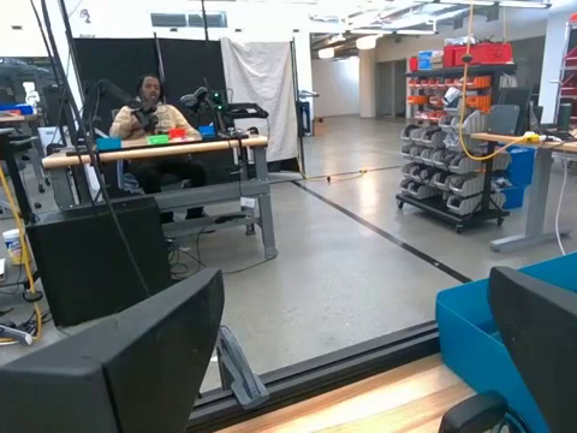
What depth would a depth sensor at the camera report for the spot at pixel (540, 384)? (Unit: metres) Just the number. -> 0.08
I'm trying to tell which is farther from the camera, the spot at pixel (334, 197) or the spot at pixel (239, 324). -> spot at pixel (334, 197)
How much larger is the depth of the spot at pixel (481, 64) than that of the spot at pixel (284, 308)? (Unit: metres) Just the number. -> 0.51
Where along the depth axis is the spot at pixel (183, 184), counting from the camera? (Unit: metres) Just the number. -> 2.65
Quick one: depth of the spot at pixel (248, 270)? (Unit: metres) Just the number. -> 2.68
